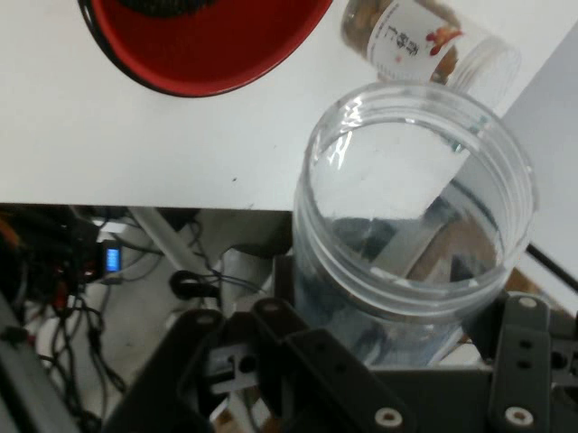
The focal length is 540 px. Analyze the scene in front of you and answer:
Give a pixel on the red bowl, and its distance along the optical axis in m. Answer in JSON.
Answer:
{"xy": [209, 54], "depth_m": 0.293}

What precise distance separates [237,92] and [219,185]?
3.51 inches

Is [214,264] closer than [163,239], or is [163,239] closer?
[163,239]

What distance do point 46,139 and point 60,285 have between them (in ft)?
1.453

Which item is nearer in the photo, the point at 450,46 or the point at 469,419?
the point at 469,419

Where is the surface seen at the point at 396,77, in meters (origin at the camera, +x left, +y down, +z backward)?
(-0.078, -0.101, -0.400)

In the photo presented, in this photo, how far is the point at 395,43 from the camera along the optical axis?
389 millimetres

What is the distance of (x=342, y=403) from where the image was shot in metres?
0.096

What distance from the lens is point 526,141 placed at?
1.084 metres

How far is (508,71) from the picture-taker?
1.250 feet

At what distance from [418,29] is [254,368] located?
0.307m

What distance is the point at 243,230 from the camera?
1571mm

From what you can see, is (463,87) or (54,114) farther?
(463,87)

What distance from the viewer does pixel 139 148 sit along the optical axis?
0.364 meters

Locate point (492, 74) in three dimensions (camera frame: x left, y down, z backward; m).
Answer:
(-0.135, -0.094, -0.366)

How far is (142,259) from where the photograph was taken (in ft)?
4.483

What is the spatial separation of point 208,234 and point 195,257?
0.522 meters

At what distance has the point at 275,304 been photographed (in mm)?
145
